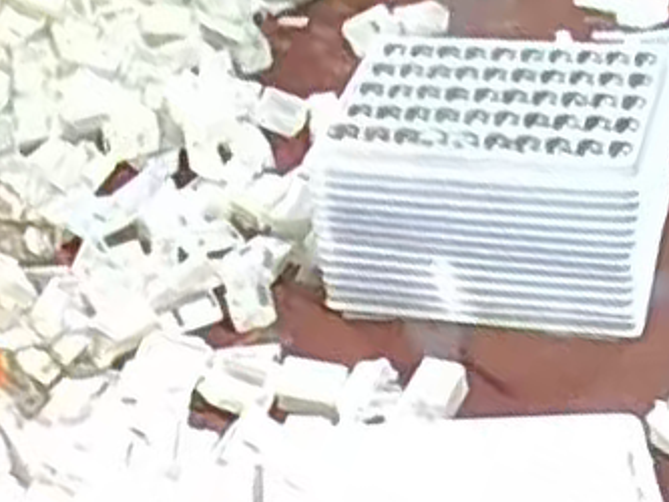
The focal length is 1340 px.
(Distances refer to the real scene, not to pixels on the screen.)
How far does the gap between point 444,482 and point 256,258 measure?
0.560 ft

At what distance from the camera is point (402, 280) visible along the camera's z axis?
20.92 inches

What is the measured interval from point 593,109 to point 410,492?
166 mm

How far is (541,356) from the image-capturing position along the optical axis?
1.699ft

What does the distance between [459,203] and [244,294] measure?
0.109m

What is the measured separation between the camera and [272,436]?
1.589 ft

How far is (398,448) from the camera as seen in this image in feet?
1.503

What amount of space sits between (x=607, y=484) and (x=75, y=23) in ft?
1.357

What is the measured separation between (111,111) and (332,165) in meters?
0.179

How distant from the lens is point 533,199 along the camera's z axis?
19.24 inches

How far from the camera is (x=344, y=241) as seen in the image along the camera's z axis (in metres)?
0.532

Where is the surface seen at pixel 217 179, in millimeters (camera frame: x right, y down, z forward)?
(-52, -32, 628)

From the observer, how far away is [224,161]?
0.639 meters

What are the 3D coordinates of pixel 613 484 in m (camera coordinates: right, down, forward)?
(0.094, 0.079, 0.443)

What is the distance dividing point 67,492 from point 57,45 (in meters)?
0.321

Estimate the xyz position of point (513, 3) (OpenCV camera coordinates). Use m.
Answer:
(0.098, -0.135, 0.736)

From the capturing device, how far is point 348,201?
522mm

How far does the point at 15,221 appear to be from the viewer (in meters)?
0.596
